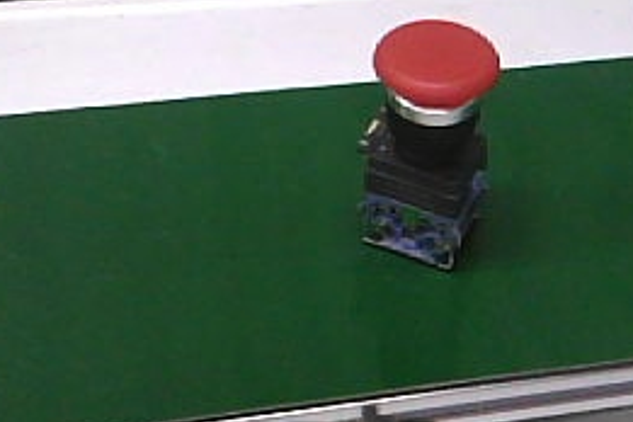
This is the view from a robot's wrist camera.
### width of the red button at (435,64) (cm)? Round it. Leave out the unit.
3

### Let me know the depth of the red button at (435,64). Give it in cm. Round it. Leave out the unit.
33

